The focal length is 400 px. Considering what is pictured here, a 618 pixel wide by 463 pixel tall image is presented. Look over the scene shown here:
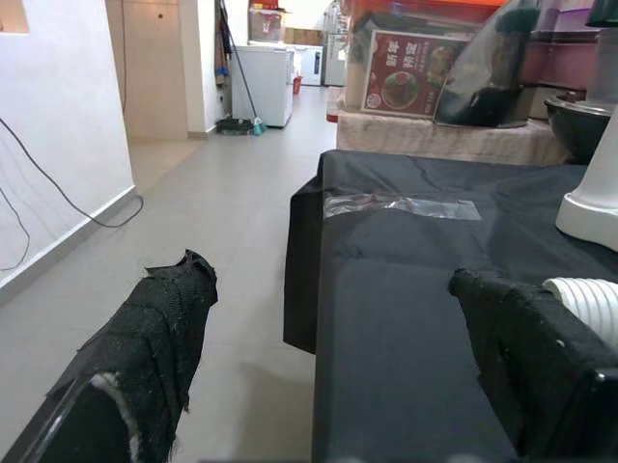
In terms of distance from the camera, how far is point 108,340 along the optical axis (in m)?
0.065

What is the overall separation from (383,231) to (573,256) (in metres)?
0.183

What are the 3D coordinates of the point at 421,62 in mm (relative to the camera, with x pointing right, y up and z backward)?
(258, 400, -930)

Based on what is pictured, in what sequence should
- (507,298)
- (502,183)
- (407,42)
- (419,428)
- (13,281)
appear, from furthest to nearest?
1. (13,281)
2. (407,42)
3. (502,183)
4. (419,428)
5. (507,298)

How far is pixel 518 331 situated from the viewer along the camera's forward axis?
0.073 m

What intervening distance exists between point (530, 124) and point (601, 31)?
0.813 feet

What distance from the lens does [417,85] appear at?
0.954 meters

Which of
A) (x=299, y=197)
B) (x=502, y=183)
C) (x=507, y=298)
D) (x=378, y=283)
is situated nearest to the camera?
(x=507, y=298)

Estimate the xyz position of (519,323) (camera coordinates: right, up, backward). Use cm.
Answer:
(3.9, -1.8, -7.3)

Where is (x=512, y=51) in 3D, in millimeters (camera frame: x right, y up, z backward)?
(480, 429, -937)

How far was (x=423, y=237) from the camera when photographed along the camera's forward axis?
381 millimetres

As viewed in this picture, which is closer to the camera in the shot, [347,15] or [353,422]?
[353,422]

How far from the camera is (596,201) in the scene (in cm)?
40.2

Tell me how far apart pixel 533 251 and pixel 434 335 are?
0.608 feet

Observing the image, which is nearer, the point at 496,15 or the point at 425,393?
the point at 425,393

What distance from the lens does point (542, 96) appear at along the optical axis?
39.22 inches

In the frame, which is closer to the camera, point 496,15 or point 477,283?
point 477,283

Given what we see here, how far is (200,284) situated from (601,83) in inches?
38.05

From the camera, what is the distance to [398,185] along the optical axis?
0.518 m

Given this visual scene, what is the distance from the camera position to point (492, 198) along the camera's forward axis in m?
0.500

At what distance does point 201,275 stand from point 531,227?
425 mm

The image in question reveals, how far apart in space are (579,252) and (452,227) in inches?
4.87

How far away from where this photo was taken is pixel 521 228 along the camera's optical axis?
0.422 meters
